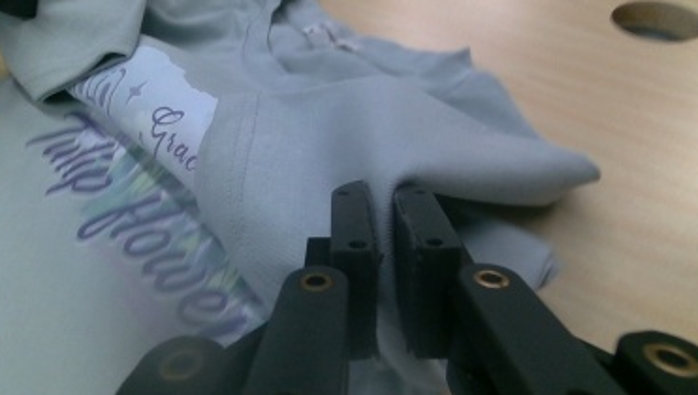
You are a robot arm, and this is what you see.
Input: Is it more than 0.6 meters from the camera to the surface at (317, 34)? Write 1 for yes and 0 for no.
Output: 0
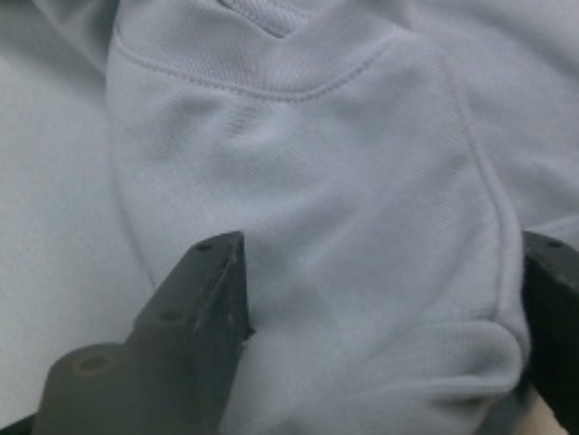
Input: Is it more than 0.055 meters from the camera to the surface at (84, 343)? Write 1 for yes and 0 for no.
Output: 1
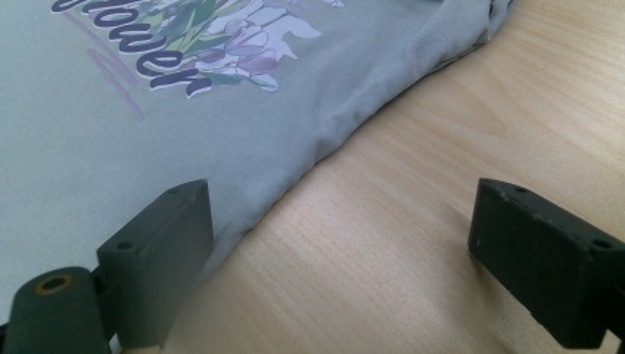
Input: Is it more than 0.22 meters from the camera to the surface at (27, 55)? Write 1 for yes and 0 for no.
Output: 0
